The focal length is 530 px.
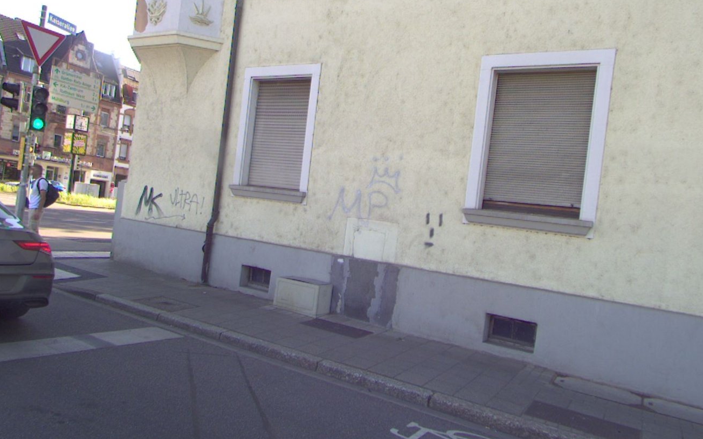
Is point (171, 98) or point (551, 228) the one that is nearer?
point (551, 228)

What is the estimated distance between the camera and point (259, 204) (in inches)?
338

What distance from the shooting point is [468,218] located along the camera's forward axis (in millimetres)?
6774

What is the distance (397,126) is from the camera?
742cm

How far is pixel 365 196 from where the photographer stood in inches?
300

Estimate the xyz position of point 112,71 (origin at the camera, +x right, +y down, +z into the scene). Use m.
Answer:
(-30.61, -18.19, 67.31)

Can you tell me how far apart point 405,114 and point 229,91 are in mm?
3240

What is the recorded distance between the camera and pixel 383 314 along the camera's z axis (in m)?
7.30

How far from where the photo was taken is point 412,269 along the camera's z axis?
719 centimetres

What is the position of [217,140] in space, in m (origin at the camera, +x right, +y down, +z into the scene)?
(-2.32, -1.32, 9.14)

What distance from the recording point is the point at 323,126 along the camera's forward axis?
8026 millimetres

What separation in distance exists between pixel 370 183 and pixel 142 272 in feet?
15.5

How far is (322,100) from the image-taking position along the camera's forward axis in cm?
809

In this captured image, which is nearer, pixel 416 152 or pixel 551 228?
pixel 551 228

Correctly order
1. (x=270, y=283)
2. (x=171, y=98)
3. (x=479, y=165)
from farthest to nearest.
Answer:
(x=171, y=98), (x=270, y=283), (x=479, y=165)

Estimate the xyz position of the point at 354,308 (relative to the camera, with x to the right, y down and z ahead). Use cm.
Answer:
(4, 121, 751)

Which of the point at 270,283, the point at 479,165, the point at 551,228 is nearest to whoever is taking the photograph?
the point at 551,228

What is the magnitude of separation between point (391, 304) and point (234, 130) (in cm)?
396

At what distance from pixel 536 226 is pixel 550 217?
24cm

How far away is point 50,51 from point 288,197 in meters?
5.86

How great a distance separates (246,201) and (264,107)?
5.11 ft

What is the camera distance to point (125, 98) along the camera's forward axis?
66.4 m

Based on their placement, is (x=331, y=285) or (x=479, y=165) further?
(x=331, y=285)
